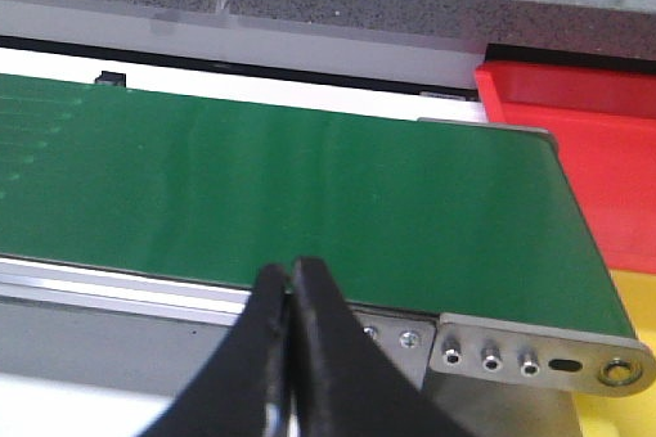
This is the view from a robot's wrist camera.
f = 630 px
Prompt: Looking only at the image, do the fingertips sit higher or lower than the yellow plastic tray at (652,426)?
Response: higher

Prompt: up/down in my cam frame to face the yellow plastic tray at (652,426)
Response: down

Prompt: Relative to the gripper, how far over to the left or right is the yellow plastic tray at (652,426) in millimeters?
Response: right: 158

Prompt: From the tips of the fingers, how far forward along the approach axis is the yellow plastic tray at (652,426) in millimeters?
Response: 123

